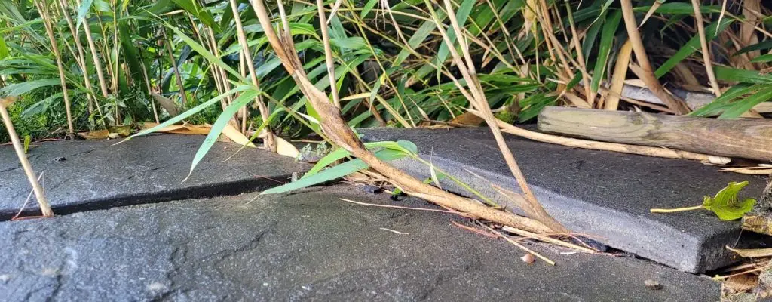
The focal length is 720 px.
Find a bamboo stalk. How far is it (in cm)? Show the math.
Location: (608, 145)
Edges: (476, 112), (728, 161)
Size in the image = √((728 − 476)² + (161 − 112)²) = 257 px
Actual size ≈ 40.0 cm
Distance from the camera = focal length × actual size / size in the image = 720 × 40.0 / 257 = 112.1 cm
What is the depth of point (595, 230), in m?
0.81
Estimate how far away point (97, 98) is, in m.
1.36
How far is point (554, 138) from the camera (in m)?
1.18
